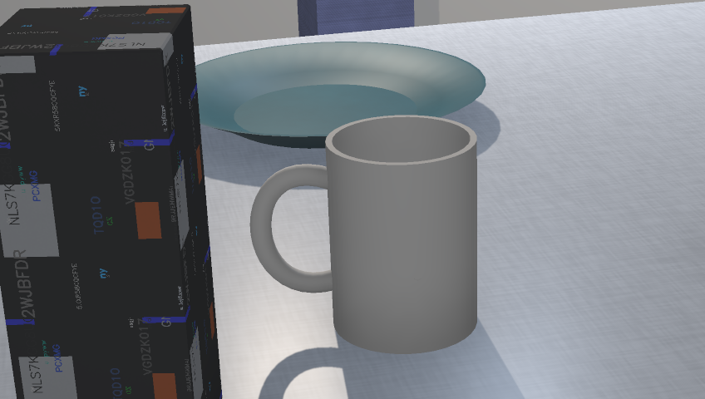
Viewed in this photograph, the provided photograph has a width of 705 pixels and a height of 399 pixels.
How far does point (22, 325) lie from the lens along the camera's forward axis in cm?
49.2

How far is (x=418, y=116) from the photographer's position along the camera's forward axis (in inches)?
25.04

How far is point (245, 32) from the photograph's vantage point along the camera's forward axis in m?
3.824

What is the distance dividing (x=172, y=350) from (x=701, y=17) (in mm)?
786

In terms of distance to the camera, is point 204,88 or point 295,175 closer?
point 295,175

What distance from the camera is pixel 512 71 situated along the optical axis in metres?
1.022

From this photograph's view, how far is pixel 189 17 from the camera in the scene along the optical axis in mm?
512

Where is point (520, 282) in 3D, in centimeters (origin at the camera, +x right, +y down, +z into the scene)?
(8.5, 4.2, 67.6)

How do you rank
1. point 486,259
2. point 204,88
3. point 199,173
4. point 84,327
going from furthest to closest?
1. point 204,88
2. point 486,259
3. point 199,173
4. point 84,327

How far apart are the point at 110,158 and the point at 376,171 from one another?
14.7 centimetres

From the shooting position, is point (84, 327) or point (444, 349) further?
point (444, 349)

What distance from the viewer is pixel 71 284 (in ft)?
1.593

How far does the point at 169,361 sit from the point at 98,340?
0.027 metres

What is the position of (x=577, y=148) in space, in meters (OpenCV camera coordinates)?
(0.144, -0.033, 0.857)

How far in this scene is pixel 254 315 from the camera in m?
0.652

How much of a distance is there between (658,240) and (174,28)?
34.0 centimetres

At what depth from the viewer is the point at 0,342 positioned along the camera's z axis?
634mm

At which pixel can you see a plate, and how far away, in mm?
(328, 88), 984 mm
